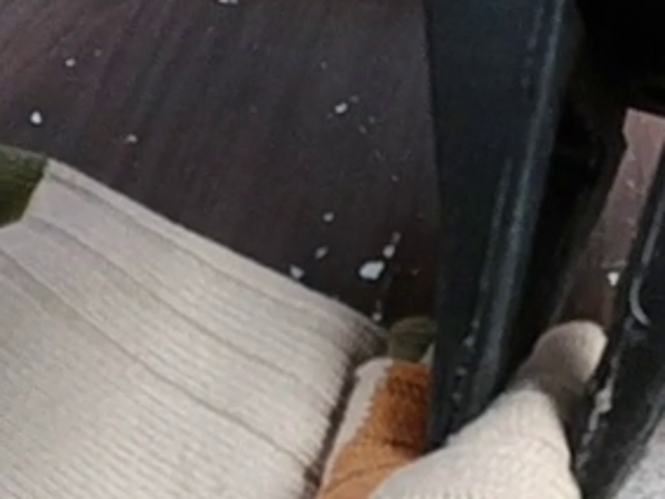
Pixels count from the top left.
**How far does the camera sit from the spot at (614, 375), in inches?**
3.6 inches.

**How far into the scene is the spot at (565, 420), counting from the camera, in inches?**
3.9 inches.

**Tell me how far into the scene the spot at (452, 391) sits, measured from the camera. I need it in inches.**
4.1 inches.

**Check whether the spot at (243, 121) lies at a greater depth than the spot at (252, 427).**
Yes.

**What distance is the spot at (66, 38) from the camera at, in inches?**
8.0 inches.

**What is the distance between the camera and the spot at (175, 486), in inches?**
4.7 inches.

